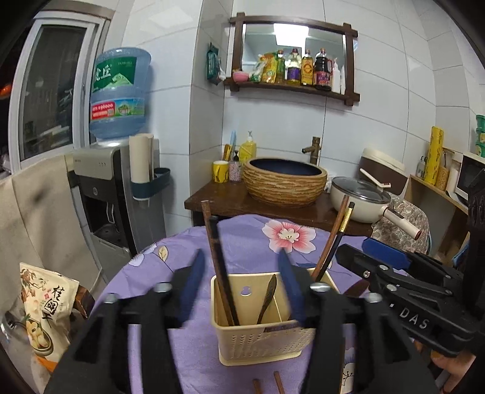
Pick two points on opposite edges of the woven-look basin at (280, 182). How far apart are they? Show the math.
Physical span ≈ 33.5 cm
Edge pixels: (243, 176), (323, 189)
Span in pixels = √((323 - 243)² + (189 - 176)²) = 81 px
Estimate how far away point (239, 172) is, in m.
0.979
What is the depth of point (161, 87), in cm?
63.7
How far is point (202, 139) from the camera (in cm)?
82.0
